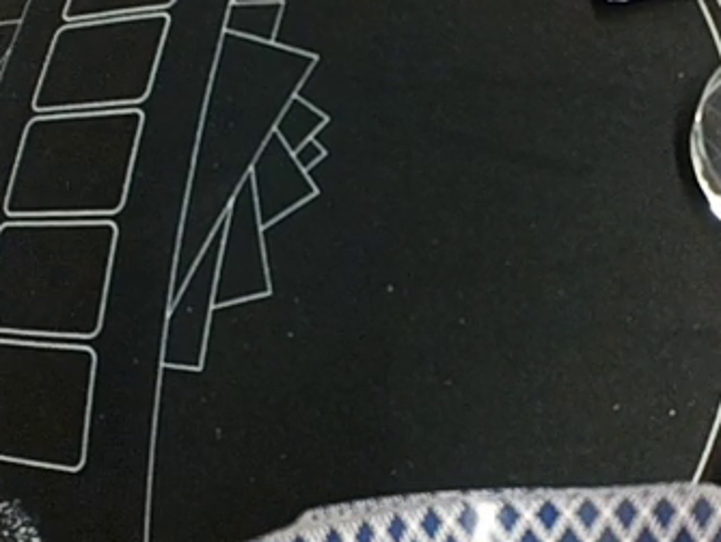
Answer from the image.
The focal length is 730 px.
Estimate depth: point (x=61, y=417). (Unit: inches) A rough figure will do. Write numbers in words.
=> Seven inches
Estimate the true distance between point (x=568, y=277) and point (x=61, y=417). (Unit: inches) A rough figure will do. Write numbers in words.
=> Five inches
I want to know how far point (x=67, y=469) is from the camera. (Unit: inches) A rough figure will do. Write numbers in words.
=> Seven inches
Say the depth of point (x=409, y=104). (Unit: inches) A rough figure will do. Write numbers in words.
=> Seven inches
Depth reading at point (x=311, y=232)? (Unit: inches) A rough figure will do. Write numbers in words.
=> Seven inches
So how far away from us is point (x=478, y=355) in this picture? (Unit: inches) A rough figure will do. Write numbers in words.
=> Seven inches
